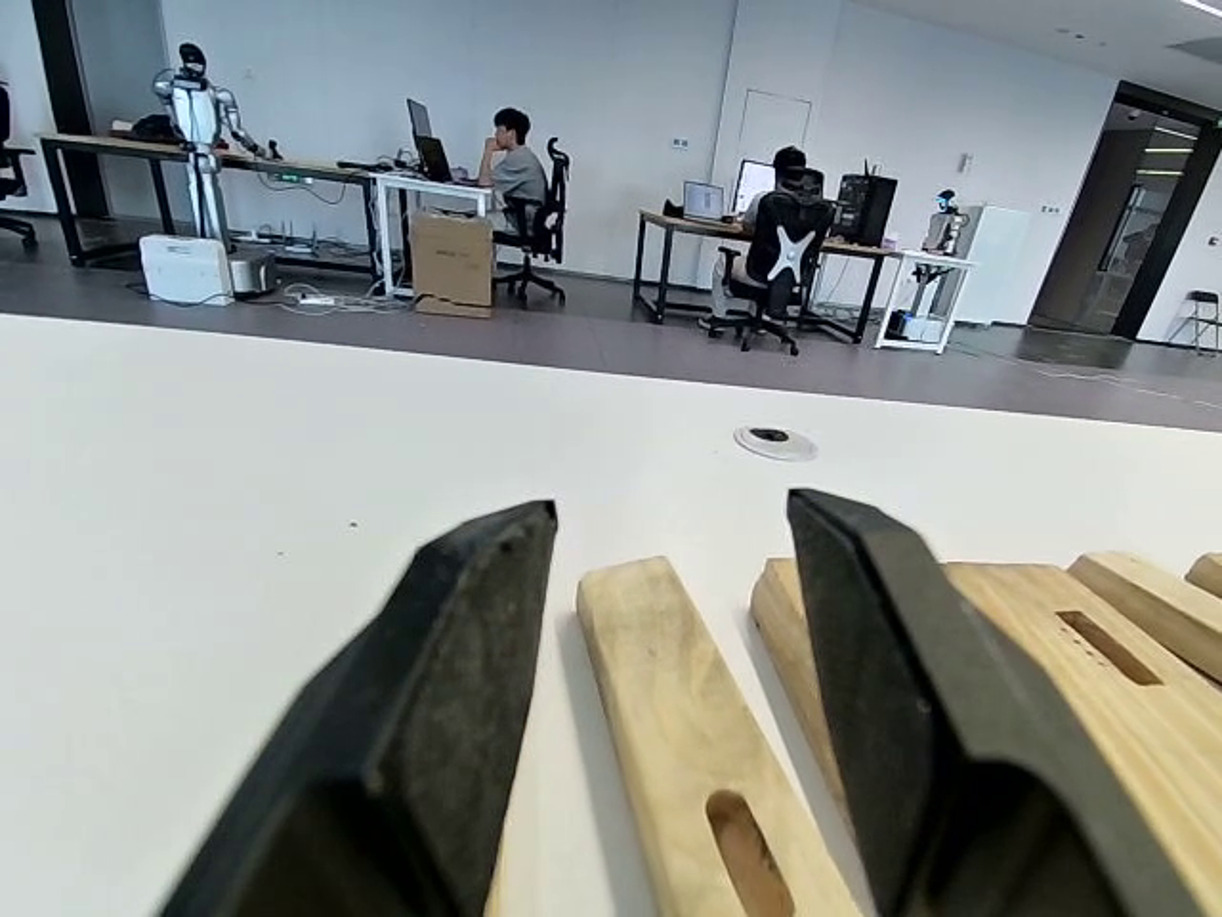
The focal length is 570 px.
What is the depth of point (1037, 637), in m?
0.202
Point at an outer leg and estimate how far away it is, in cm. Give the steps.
Location: (669, 717)
Opposite edges: (627, 796), (759, 727)
Size in the image = sqrt((759 - 627)^2 + (796 - 727)^2) = 149 px
True size ≈ 3.9 cm
Depth = focal length * true size / size in the image = 570 * 3.9 / 149 = 14.9 cm
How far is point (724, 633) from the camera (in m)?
0.230
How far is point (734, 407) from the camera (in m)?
0.494
